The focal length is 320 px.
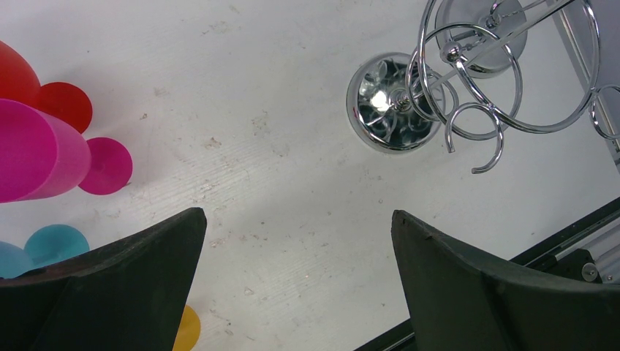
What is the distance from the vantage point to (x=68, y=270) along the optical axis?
76 millimetres

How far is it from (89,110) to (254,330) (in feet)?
1.188

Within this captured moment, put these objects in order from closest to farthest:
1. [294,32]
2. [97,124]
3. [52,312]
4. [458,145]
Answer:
[52,312], [97,124], [294,32], [458,145]

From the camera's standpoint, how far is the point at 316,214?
0.448m

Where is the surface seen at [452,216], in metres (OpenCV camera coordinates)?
(0.221, 0.056, 0.480)

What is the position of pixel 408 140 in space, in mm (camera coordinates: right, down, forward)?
(144, -57, 456)

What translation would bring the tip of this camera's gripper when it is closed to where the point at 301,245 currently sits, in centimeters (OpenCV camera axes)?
(-0.4, 7.5, 29.4)

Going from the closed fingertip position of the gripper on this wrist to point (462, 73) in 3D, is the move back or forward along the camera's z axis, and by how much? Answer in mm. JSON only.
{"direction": "forward", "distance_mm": 57}

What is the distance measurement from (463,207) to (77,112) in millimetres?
556

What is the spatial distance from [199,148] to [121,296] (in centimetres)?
36.3

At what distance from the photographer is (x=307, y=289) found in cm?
44.3

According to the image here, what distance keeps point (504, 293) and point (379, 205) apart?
15.95 inches

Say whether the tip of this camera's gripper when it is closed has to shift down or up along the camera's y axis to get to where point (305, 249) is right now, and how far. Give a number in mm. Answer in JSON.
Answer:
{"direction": "down", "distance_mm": 82}

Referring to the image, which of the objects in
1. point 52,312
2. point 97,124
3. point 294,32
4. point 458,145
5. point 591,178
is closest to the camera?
point 52,312

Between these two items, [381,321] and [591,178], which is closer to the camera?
[381,321]

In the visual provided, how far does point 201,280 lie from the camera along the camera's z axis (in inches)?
16.57

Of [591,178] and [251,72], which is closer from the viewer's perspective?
[251,72]

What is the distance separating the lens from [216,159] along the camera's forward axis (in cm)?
42.8

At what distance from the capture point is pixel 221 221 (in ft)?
1.402

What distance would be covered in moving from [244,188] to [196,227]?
29.8 cm

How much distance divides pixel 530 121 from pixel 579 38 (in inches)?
6.67

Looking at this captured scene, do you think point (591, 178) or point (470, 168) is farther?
point (591, 178)

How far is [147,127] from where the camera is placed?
41.6 centimetres

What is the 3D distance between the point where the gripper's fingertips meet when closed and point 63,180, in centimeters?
23.7

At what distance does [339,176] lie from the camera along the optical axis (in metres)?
0.454

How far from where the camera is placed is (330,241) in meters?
0.450

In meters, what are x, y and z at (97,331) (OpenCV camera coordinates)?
(-0.050, 0.036, 0.075)
